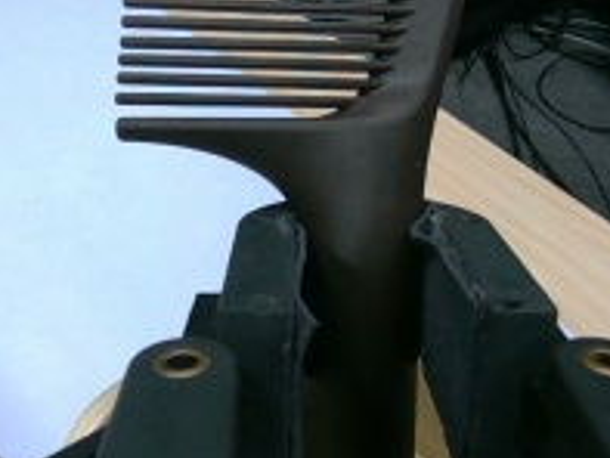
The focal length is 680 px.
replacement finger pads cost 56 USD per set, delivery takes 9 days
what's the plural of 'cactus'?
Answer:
Cacti or cactuses
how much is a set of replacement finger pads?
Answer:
56 USD per set
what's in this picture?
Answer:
A dark comb is held upright between two black gripper jaws, with a pale surface, a wood-look strip and some dark cables behind it.
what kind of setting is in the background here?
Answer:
It looks like a workspace with a pale surface, a light wood-look strip and loose dark cables off to the side.
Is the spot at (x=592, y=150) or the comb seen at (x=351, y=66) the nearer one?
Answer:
Should be the comb seen at (x=351, y=66).
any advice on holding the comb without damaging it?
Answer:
Grip it by the solid handle with light force and keep pressure off the thin teeth.
